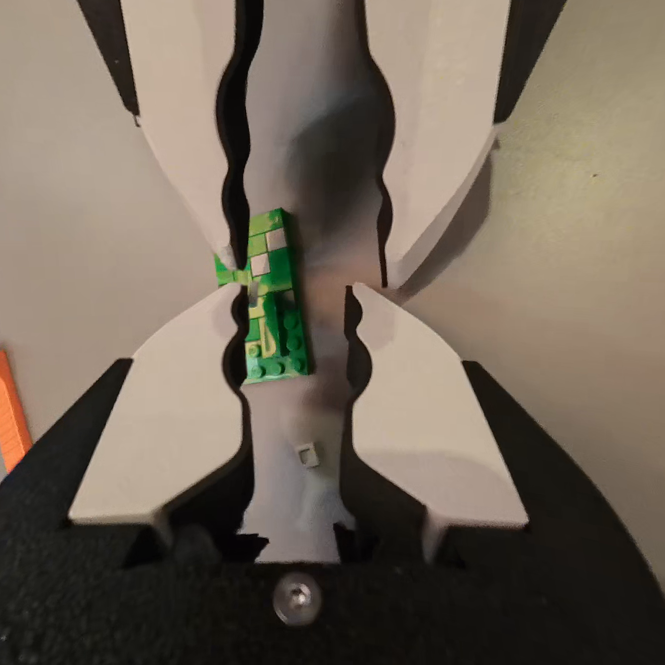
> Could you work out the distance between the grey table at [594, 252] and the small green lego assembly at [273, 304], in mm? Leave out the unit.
102
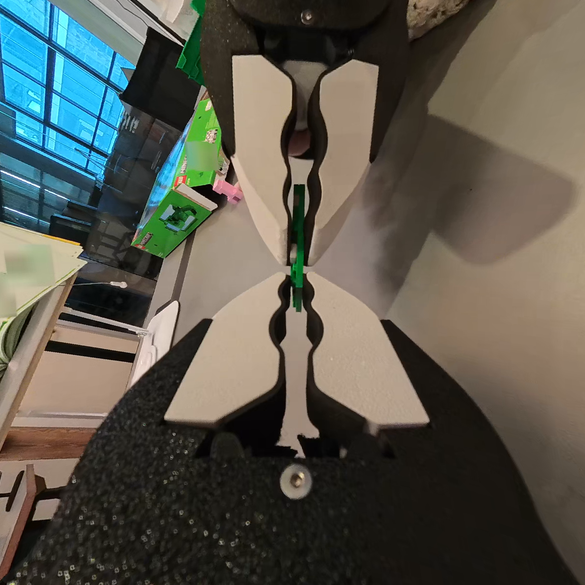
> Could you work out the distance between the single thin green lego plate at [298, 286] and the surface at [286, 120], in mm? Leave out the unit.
75
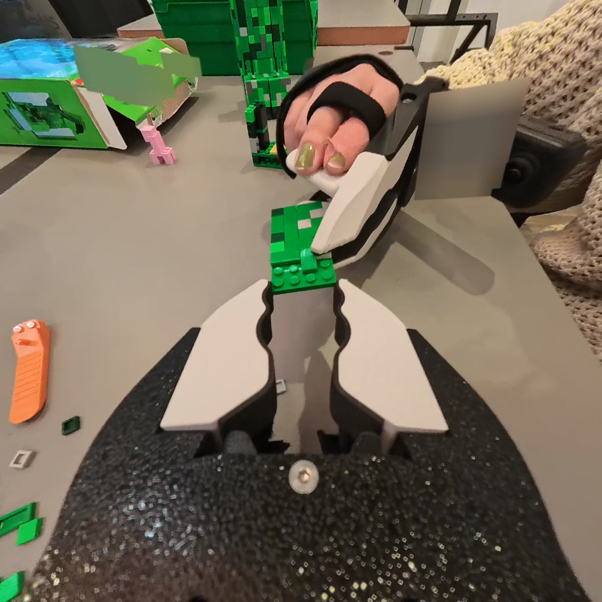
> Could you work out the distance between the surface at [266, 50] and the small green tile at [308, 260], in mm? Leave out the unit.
408
